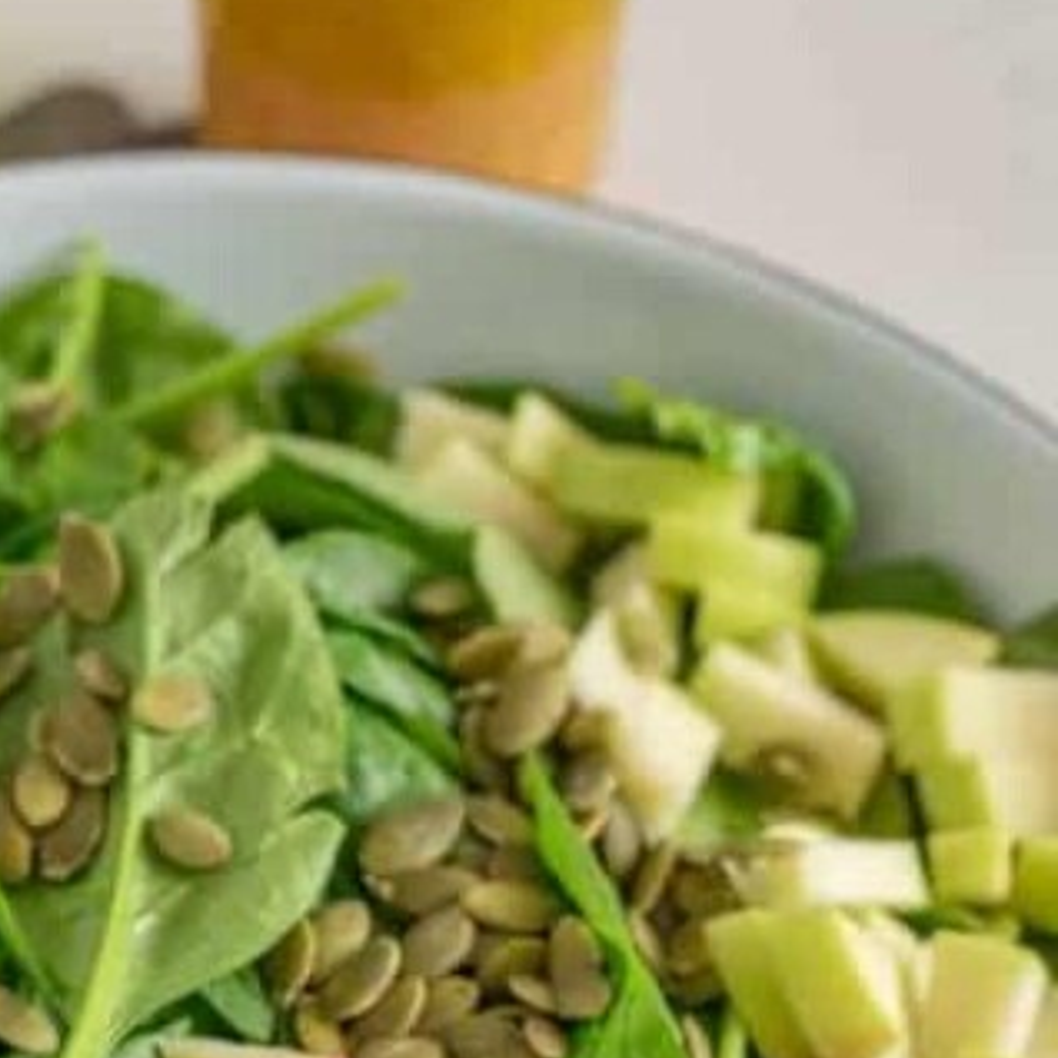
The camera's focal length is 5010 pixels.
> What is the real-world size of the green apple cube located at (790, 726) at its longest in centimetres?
My estimate is 2.8 centimeters.
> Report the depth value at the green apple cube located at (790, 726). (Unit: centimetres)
66.6 centimeters from the camera.
